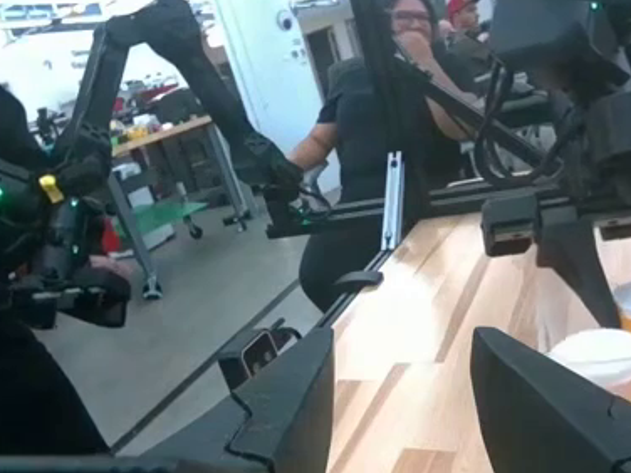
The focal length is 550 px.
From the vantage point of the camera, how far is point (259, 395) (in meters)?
0.074

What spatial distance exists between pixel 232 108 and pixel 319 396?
0.780 m

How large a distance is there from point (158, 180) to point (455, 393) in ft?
13.274

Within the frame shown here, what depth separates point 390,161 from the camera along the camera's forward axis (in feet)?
2.601

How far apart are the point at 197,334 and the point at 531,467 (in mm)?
2930

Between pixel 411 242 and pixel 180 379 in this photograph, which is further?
pixel 180 379

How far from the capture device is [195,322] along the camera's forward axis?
10.006 ft

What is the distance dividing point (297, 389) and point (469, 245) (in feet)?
2.038

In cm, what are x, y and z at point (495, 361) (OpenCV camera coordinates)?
(3.0, 2.1, 8.8)

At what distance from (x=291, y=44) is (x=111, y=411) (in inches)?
124.18

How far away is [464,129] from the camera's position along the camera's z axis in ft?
2.528

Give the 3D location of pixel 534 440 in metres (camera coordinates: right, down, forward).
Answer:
(0.031, 0.029, 0.074)

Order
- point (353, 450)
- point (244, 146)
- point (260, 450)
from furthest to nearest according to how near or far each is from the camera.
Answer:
point (244, 146), point (353, 450), point (260, 450)

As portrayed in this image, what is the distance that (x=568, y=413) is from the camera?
0.217 feet

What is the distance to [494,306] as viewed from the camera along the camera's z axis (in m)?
0.505

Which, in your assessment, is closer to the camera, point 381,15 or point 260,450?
point 260,450

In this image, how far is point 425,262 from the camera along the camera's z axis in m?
0.654

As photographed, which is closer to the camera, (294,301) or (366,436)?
(366,436)

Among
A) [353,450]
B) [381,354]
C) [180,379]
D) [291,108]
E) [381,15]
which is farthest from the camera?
[291,108]

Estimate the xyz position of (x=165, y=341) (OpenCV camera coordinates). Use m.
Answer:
(-0.795, 0.560, 2.942)

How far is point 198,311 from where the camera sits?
10.495 feet

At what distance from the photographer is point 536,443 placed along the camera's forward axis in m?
0.074

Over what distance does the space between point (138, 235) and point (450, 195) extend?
317.1 centimetres
